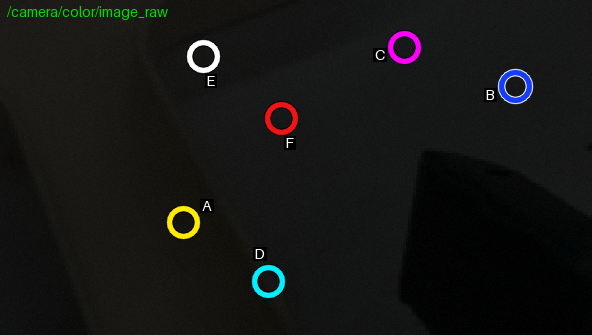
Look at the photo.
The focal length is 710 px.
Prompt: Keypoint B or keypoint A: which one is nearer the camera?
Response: Keypoint A.

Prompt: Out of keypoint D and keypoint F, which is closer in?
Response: Keypoint D.

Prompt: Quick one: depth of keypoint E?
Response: 142 mm.

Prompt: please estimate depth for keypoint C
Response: 150 mm.

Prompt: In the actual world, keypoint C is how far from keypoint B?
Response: 22 mm.

